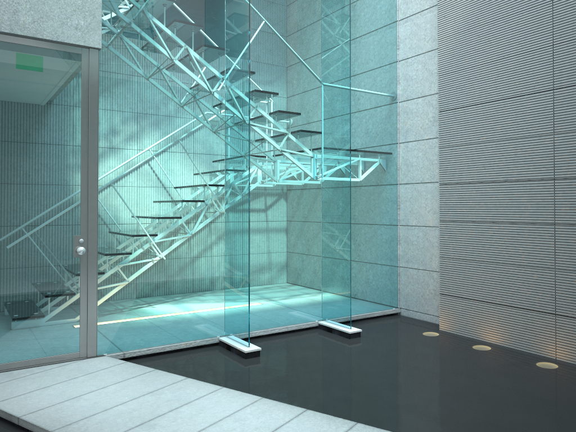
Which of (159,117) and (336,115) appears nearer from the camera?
(159,117)

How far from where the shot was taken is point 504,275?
3753mm

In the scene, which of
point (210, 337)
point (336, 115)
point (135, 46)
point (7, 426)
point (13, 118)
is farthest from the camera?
point (336, 115)

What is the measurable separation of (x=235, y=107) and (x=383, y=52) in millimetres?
1871

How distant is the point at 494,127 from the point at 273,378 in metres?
2.48

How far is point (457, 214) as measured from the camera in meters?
4.11

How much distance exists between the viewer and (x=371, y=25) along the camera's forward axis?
4.73 metres

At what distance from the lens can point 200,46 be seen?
148 inches

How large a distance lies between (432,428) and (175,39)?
2997 mm

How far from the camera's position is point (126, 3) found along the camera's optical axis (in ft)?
11.3

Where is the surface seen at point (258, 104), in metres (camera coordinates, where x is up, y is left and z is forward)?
(0.76, 0.24, 4.02)

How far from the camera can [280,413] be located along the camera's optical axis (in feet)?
7.85

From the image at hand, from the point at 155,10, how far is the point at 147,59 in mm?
365

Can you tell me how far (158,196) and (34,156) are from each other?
835 millimetres

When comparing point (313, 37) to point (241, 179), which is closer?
point (241, 179)

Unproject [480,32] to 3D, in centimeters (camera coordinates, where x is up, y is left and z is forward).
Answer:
(132, -152, 395)

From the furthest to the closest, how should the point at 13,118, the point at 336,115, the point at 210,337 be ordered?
the point at 336,115
the point at 210,337
the point at 13,118

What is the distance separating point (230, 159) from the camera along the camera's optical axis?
3.76 m

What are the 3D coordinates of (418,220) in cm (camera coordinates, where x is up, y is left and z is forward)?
(-20, -123, 468)

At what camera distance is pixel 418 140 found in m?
4.70

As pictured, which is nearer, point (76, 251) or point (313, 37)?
point (76, 251)

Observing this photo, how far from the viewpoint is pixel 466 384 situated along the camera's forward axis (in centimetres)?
295

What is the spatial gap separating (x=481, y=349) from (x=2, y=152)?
352cm
